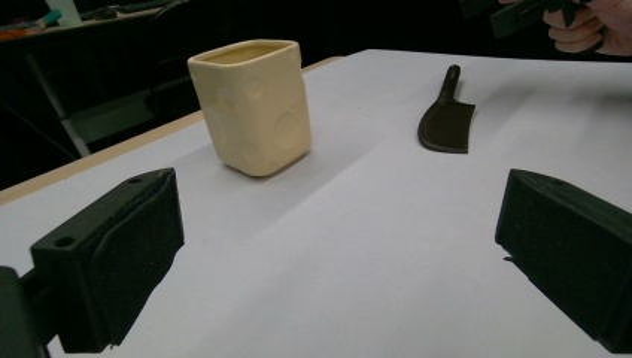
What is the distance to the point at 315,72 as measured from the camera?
612mm

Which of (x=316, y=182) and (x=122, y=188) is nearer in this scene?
(x=122, y=188)

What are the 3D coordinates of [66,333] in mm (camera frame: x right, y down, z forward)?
(-47, 29, 61)

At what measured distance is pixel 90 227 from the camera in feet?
0.204

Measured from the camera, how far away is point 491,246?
0.708 ft

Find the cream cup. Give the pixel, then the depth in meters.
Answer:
(254, 105), 0.272 meters

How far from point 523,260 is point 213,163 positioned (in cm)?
32.3

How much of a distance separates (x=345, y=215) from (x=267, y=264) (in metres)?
0.073

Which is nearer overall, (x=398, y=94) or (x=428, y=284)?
(x=428, y=284)

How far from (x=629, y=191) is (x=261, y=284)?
28.3cm

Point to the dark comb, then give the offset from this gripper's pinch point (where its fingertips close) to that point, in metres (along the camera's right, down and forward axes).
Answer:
[447,118], offset (0.138, -0.070, 0.251)

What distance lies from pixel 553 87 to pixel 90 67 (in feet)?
5.691

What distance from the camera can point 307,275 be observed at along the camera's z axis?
0.699 ft

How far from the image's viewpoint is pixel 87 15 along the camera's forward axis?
1.044 m

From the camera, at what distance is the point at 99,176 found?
1.186 feet

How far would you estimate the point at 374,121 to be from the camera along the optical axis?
398 mm

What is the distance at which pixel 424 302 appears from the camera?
0.187 meters

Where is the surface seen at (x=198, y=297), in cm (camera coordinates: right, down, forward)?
(-7.6, 7.6, 20.8)

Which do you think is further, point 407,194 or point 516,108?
point 516,108
